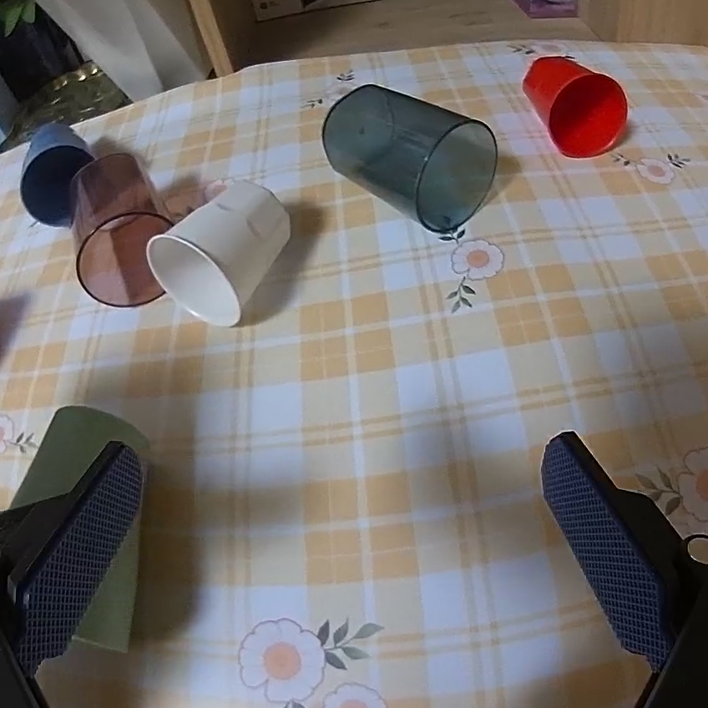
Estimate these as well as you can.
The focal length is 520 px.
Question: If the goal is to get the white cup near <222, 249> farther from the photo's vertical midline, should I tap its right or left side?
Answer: Right

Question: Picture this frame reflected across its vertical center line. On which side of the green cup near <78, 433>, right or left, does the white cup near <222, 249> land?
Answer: Left

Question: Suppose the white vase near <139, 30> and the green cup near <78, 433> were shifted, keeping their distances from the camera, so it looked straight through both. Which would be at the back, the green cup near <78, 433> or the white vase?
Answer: The white vase

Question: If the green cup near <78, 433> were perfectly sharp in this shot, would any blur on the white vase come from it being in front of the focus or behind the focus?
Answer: Behind the focus

